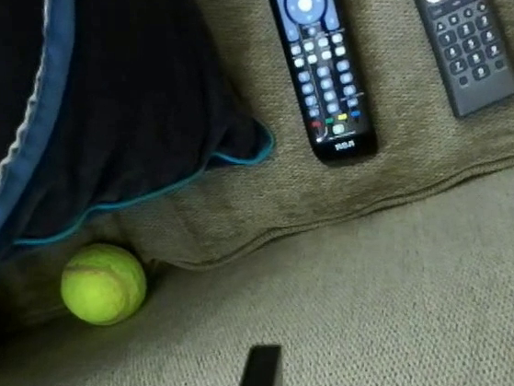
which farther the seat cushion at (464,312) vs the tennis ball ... The tennis ball
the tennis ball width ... 63 millimetres
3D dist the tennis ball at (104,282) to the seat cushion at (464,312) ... 291 millimetres
